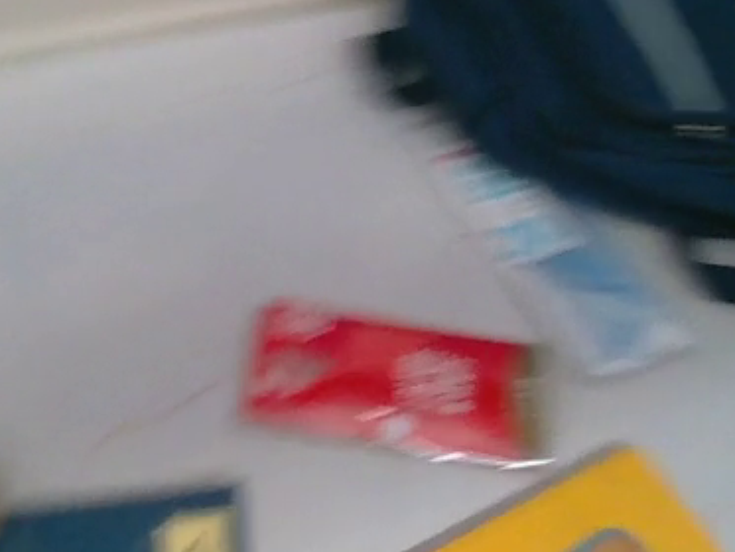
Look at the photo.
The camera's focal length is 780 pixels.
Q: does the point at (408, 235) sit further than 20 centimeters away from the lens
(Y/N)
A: Y
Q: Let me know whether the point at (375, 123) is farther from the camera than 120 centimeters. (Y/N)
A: N
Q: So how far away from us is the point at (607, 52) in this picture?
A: approximately 51.7 centimeters
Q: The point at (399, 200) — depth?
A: approximately 51.2 centimeters
